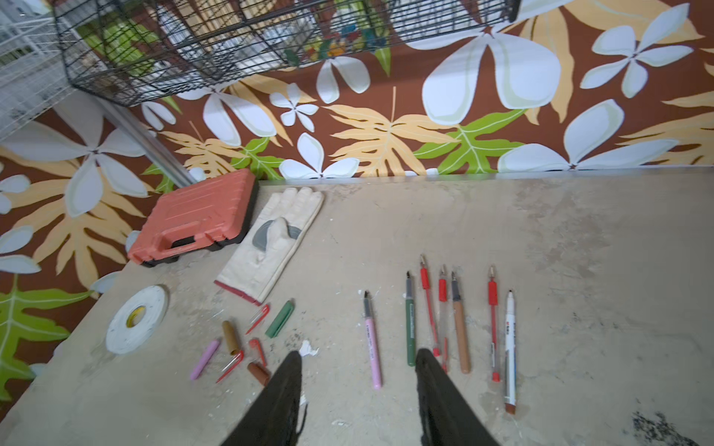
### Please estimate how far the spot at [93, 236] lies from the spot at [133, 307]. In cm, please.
About 23.7 cm.

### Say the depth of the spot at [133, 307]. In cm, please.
About 51.1 cm.

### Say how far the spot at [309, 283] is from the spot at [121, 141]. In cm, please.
About 63.7 cm.

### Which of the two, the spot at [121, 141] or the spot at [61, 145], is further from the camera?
The spot at [121, 141].

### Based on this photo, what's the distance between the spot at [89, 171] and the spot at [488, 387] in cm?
About 88.4 cm.

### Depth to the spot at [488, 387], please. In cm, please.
About 28.7 cm.

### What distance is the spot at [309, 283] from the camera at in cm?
About 43.7 cm.

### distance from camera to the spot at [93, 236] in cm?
About 60.1 cm.

